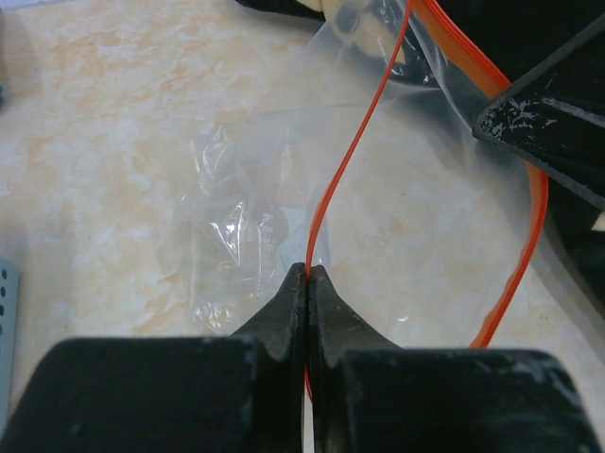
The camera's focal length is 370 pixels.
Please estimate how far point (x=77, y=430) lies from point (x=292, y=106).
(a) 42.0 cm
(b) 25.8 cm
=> (a)
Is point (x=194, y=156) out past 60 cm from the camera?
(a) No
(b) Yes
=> (a)
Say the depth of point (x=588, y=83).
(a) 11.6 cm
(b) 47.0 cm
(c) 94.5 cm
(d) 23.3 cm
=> (a)
